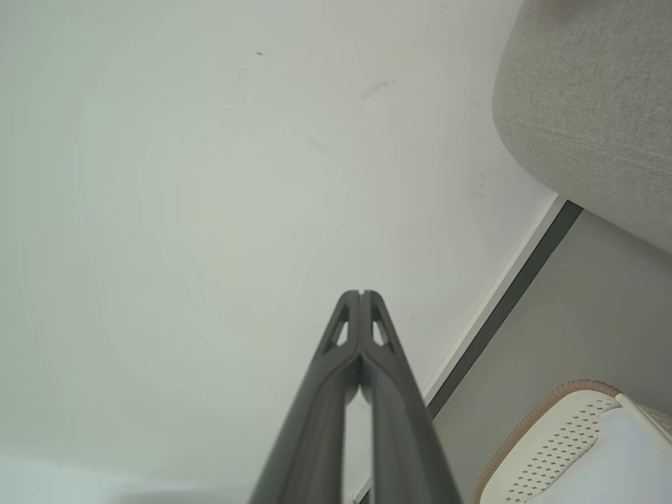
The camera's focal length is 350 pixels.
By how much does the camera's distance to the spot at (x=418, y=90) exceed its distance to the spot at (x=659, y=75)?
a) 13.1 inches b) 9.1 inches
a
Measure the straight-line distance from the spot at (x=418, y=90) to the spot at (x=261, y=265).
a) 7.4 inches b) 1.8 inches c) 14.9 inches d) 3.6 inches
c
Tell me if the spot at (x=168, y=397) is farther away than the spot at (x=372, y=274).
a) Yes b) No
a
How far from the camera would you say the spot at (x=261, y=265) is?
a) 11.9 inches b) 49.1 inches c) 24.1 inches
c
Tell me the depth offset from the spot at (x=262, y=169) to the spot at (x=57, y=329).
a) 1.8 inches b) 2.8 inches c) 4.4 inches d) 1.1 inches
c
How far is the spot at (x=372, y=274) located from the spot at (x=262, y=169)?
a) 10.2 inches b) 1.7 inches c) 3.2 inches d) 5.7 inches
a
